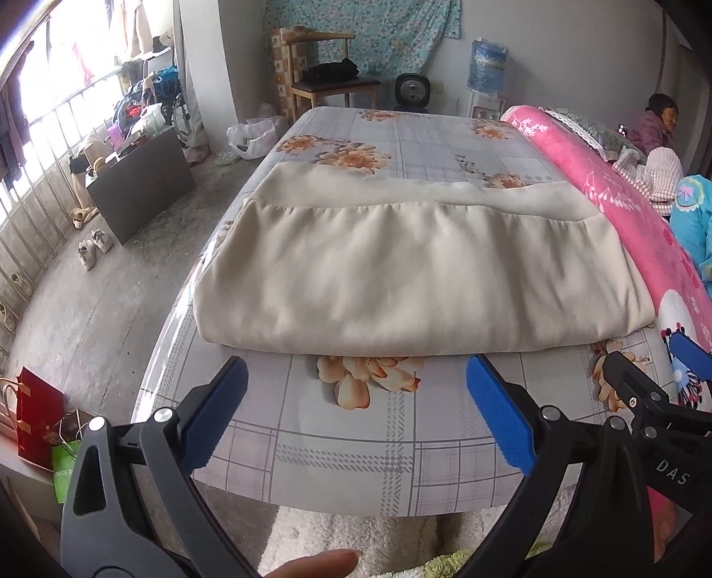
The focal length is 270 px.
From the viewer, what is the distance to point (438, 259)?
224 millimetres

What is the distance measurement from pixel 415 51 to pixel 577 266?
6.357 ft

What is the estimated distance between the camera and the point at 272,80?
4.747 ft

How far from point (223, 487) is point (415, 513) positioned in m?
0.141

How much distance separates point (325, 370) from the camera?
0.675 feet

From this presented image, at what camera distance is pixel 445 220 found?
0.237m

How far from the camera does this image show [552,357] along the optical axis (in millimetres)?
203

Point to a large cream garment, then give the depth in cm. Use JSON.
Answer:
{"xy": [418, 271], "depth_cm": 22.2}

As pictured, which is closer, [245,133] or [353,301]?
[353,301]

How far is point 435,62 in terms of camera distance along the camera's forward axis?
1.387m

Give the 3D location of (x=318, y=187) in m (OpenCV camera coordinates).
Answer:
(-0.045, -0.110, 0.297)

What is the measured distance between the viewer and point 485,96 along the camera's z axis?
4.430ft

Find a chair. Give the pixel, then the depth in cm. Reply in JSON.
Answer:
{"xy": [325, 88], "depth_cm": 107.6}

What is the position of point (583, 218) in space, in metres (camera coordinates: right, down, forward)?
(0.309, -0.089, 0.271)

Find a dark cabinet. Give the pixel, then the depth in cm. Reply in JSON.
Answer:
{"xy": [138, 182], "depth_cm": 95.7}

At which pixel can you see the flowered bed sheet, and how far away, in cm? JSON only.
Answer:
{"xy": [352, 440], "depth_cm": 17.2}

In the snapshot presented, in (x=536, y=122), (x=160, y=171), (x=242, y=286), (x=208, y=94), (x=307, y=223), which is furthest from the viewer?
(x=208, y=94)

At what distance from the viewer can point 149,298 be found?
0.828 metres

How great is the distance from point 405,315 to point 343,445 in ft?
0.352

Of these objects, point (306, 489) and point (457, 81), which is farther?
point (457, 81)

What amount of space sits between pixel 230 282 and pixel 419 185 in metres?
0.227
